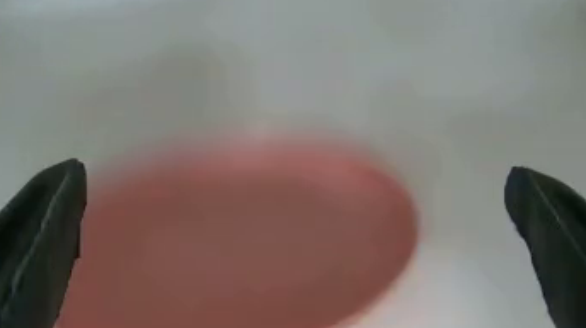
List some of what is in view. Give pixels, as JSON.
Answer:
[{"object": "red plate", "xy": [234, 250]}]

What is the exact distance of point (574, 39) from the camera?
1.149 feet

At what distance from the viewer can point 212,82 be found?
399 millimetres

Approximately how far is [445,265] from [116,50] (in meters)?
0.335

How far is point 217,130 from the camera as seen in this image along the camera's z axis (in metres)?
0.352

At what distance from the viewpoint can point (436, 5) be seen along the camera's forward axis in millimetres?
418

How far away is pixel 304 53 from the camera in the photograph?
1.330 feet

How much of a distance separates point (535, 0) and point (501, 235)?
21.9 centimetres

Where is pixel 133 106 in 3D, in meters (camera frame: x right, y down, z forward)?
(-0.115, -0.041, 0.393)

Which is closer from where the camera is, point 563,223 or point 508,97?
point 563,223

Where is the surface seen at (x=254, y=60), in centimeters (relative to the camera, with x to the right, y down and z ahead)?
(-3.0, -7.6, 41.1)

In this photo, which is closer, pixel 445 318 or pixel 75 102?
pixel 445 318

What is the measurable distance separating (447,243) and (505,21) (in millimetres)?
201

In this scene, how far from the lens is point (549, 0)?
39.2cm

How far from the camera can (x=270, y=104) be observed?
0.363m

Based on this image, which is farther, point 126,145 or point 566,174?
point 126,145

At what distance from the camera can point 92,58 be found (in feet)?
1.491

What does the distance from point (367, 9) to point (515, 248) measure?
0.252 metres
